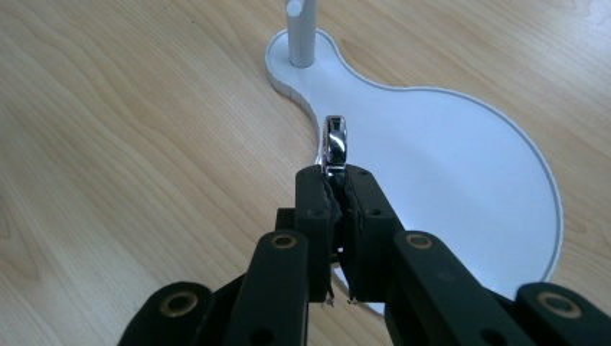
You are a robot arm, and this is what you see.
Depth reading at the spot at (124, 137)? In inches, please. Digits only.
Answer:
10
Depth reading at the spot at (422, 116)? In inches, please. Digits only.
Answer:
9
Depth reading at the spot at (103, 72)? In inches, please. Digits only.
Answer:
10
Depth reading at the spot at (124, 250)? In inches, please. Digits only.
Answer:
9
Depth reading at the spot at (309, 228)? In inches, please. Digits only.
Answer:
3
Depth reading at the spot at (595, 32)? In inches, please. Digits only.
Answer:
10
Measure the straight-line distance from the spot at (124, 250) to the spot at (309, 228). In inches, please. Digits only.
Answer:
8
